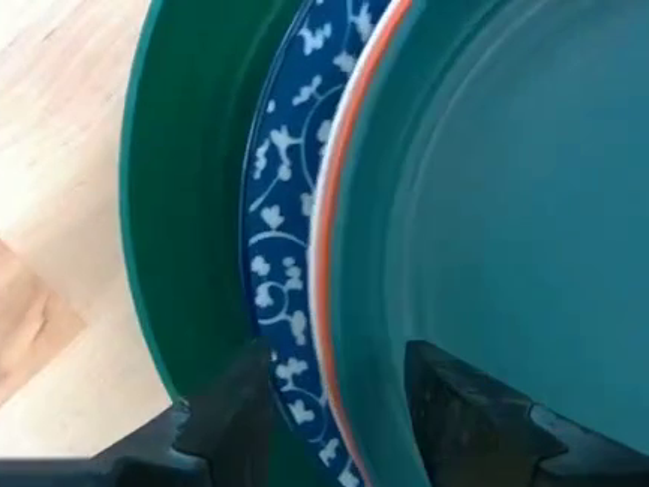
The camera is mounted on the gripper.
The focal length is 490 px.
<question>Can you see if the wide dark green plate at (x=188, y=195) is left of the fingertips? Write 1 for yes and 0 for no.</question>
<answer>1</answer>
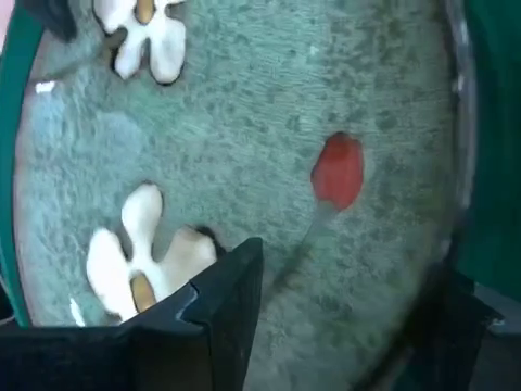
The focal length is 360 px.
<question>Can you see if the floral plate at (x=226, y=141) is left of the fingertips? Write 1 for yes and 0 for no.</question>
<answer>1</answer>
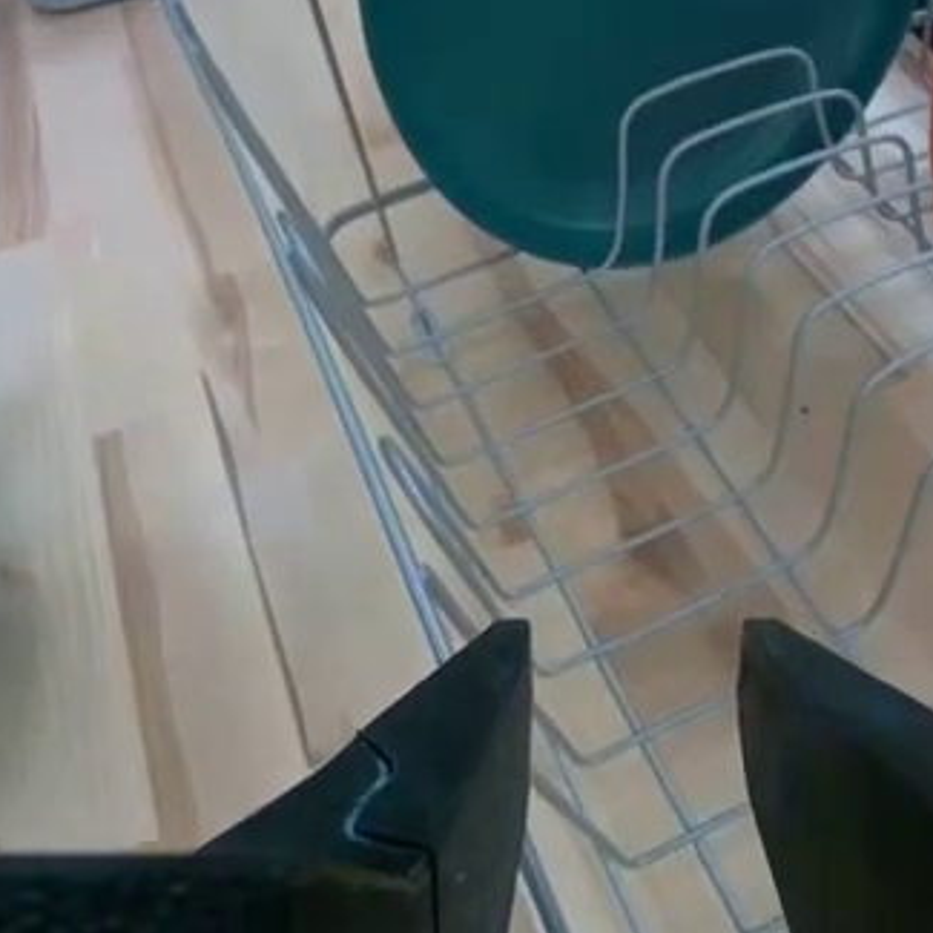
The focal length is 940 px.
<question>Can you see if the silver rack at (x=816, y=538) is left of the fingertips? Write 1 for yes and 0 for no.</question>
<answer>0</answer>
